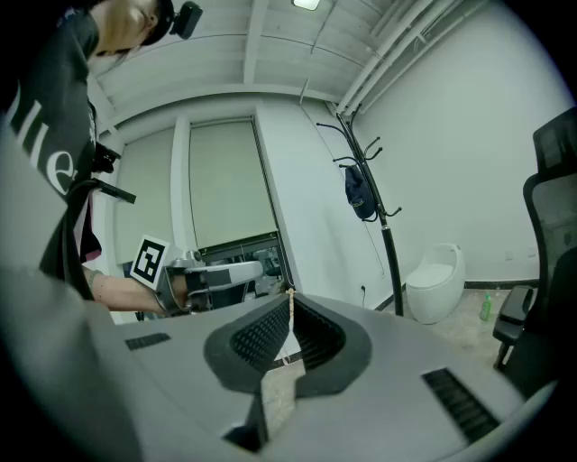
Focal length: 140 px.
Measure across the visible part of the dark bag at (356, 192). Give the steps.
Real size ≈ 11.9 cm
Endpoints: (347, 197), (368, 187)
Size in pixels = √((368 - 347)² + (197 - 187)²) = 23 px
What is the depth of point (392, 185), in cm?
152.7
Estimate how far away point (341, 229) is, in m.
1.251
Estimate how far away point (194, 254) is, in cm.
18.2
